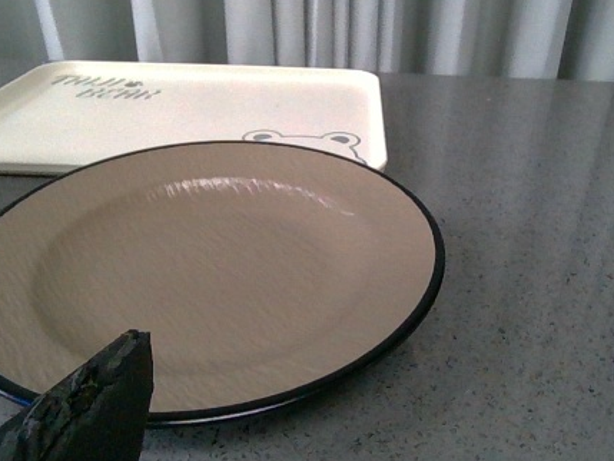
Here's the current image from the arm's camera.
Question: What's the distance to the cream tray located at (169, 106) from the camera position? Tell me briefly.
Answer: Approximately 57.9 cm.

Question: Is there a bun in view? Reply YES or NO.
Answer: NO.

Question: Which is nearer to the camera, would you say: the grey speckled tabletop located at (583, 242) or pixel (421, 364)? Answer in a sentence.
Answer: I'd say pixel (421, 364).

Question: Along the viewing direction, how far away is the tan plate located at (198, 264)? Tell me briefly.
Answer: 30.9 cm from the camera.

